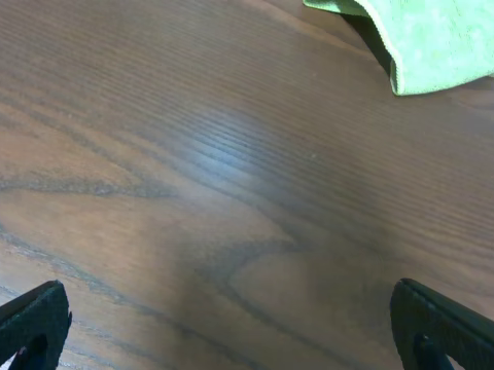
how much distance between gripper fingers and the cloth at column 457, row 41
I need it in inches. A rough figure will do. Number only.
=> 12
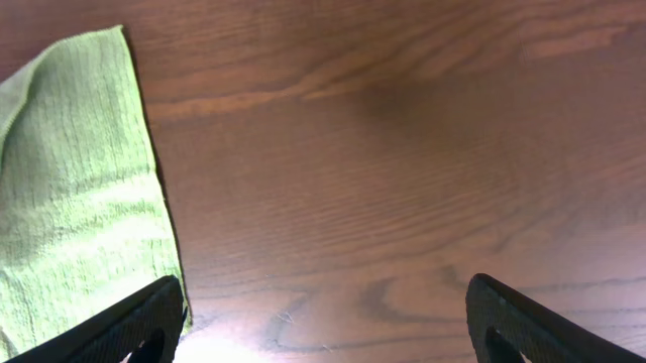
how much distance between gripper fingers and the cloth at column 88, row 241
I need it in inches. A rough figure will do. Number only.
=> 11
